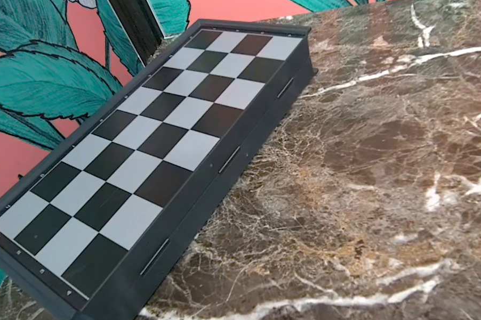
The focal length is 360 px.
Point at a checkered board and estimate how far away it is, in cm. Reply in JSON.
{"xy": [93, 215], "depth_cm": 21.0}
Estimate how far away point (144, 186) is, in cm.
21.6
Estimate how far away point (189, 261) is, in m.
0.22
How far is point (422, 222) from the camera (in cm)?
19.9
